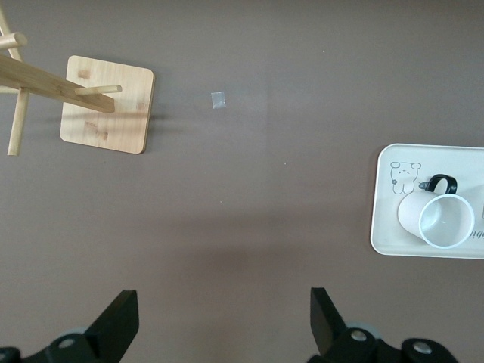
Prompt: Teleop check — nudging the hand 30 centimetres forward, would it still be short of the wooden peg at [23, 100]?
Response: No

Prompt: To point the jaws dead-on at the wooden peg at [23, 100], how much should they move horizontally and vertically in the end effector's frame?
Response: It's 23.3 centimetres to the left and 14.1 centimetres up in the gripper's frame.

